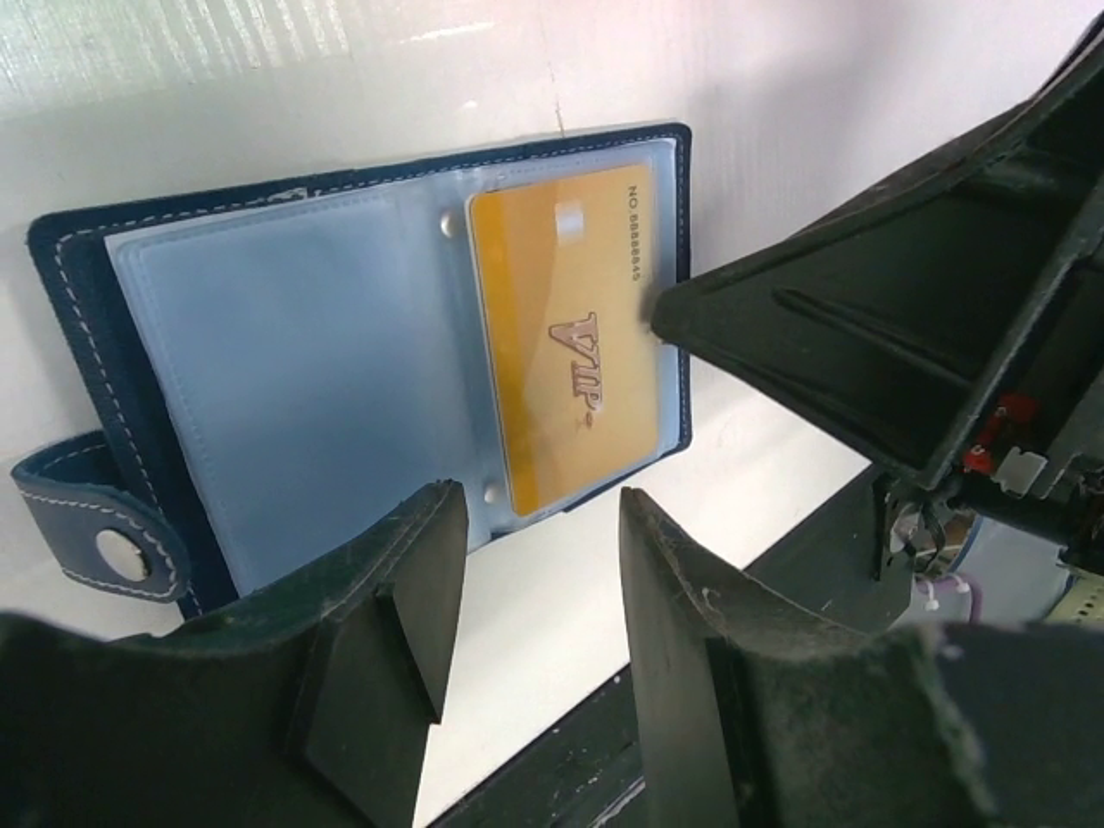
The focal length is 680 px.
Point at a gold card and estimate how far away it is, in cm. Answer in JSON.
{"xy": [561, 245], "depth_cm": 16.5}
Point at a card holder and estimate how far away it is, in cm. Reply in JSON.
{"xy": [282, 340], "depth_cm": 13.6}
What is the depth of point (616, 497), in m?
0.225
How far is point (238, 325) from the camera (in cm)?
13.1
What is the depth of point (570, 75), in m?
0.165
